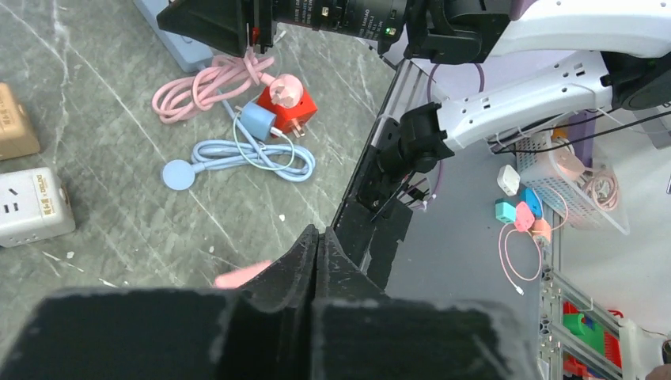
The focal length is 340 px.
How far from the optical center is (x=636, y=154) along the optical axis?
39.22 inches

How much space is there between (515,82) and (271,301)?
1.504 ft

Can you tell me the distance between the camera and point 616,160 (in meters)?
1.008

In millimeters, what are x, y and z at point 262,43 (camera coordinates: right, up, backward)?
(-61, 125, -288)

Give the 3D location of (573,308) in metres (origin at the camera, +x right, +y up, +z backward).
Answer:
(0.553, -0.269, -0.783)

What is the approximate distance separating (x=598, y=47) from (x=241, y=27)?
33.4cm

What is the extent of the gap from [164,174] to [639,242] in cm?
171.0

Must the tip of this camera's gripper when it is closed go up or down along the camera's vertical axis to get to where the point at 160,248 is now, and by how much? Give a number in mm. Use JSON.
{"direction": "down", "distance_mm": 48}

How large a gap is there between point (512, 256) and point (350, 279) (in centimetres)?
75.2

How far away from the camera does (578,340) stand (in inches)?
28.65

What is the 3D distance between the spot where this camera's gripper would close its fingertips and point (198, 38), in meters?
0.244

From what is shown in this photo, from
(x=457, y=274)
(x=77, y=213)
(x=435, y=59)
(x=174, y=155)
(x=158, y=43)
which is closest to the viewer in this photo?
(x=435, y=59)

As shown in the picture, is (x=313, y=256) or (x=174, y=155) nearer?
(x=313, y=256)

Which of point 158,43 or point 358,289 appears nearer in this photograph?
point 358,289

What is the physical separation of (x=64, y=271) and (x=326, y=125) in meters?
0.405

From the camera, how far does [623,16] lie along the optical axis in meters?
0.293

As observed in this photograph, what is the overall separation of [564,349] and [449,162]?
462mm

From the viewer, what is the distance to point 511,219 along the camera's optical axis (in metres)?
0.737

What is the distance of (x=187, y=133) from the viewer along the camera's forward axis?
0.458 m

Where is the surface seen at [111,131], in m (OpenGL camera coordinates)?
(-0.271, 0.074, -0.411)

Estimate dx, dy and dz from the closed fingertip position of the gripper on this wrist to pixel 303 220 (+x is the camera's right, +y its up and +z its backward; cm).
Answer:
(-4.0, -2.4, -35.5)

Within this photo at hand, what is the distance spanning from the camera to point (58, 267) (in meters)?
0.346

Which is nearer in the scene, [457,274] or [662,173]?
[457,274]

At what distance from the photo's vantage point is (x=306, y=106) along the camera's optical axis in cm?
49.5

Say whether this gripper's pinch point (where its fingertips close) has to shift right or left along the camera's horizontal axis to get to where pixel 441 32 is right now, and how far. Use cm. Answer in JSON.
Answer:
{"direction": "right", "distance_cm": 9.4}

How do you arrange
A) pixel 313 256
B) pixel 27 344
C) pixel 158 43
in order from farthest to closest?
pixel 158 43
pixel 313 256
pixel 27 344

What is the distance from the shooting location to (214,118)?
48.4 cm
